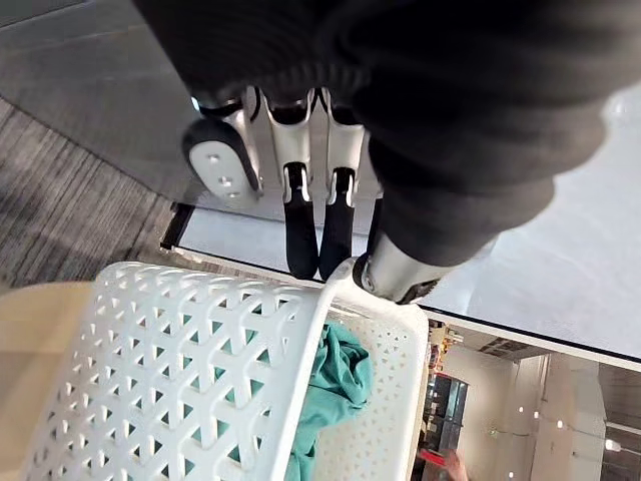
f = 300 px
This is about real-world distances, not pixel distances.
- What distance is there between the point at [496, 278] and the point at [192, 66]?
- Approx. 59.0 cm.
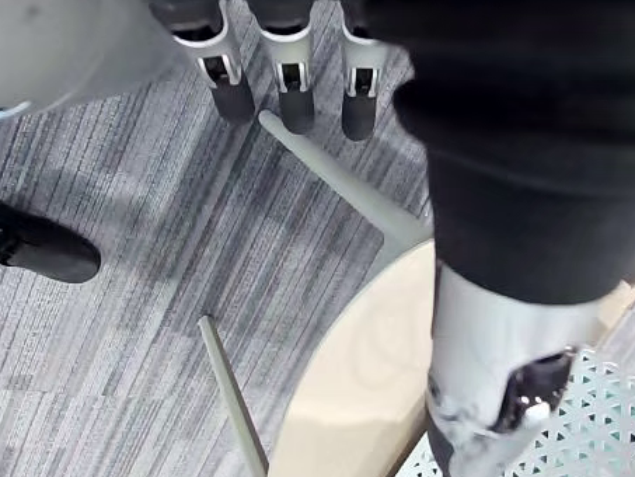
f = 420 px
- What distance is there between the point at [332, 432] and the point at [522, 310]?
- Approx. 26.3 cm.
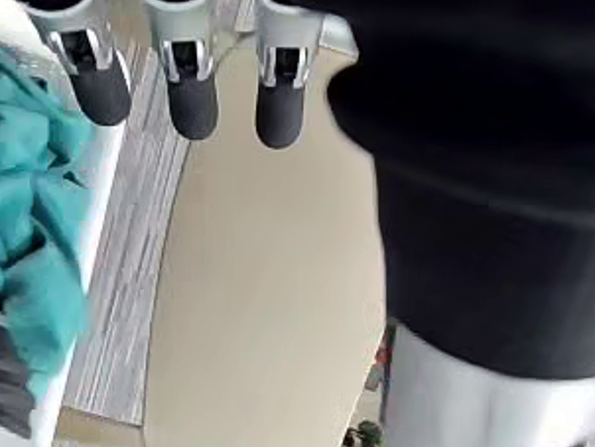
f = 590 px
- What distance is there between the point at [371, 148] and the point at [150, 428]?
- Approx. 43.8 cm.
